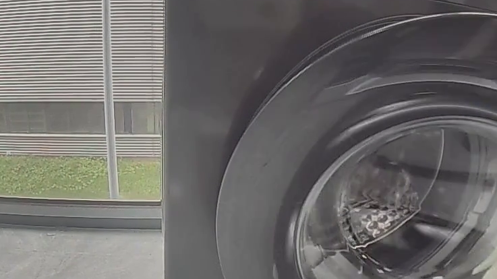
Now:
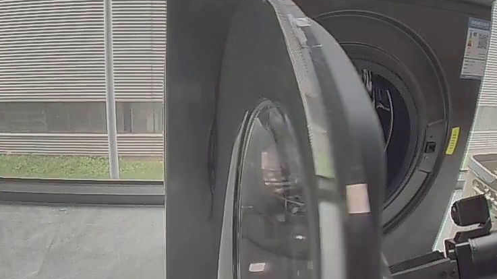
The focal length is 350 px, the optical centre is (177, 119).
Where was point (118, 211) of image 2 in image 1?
[112, 236]
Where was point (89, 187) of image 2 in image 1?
[80, 208]
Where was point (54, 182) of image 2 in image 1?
[42, 202]
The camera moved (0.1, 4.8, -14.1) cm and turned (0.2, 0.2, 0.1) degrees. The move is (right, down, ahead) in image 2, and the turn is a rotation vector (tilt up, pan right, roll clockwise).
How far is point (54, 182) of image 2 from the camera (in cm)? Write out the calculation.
Same point in image 1: (42, 202)
Lens distortion: too large to triangulate
Depth by eye: about 126.5 cm
